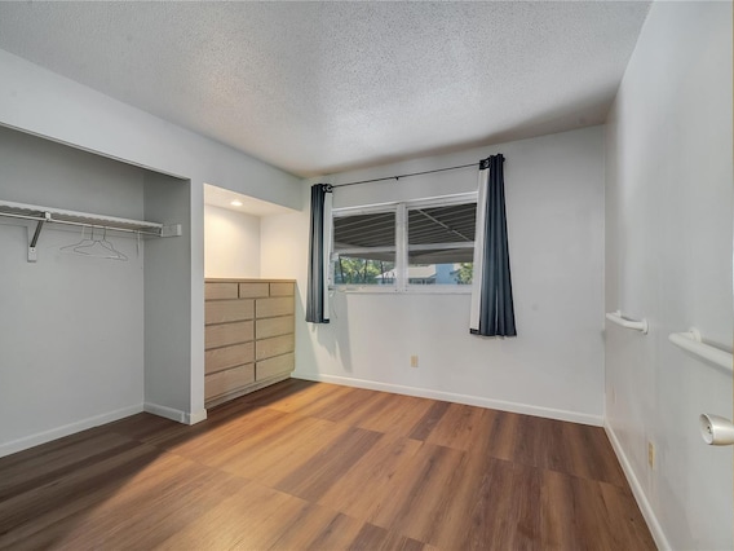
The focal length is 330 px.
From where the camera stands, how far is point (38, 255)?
2.41 meters

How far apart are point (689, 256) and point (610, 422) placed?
1837 millimetres

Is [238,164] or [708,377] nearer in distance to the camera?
[708,377]

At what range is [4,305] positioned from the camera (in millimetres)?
2243

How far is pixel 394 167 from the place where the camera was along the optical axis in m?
3.53

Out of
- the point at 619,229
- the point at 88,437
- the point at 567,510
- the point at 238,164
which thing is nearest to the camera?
the point at 567,510

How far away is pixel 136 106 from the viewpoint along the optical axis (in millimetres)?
2396

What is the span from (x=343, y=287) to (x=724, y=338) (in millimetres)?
3168

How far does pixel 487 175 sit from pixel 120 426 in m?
3.80

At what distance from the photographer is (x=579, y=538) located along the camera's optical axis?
1496mm

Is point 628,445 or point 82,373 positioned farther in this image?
point 82,373

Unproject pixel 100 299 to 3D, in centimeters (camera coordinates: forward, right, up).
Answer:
(276, -223, -20)

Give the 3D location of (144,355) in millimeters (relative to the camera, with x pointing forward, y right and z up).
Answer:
(3050, -2062, -736)

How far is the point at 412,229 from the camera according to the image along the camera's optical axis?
139 inches

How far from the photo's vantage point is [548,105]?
237cm

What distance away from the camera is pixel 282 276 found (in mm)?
4114

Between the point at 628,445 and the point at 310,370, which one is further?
the point at 310,370

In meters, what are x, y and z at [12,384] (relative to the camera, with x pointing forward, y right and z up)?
(2.26, -2.43, -0.75)

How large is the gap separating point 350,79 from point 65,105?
70.6 inches

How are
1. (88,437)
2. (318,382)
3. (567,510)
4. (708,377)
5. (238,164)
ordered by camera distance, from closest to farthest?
(708,377) → (567,510) → (88,437) → (238,164) → (318,382)

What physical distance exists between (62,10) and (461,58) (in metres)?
1.99

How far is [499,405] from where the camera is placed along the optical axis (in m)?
2.99

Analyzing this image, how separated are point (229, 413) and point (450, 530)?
2.14 m
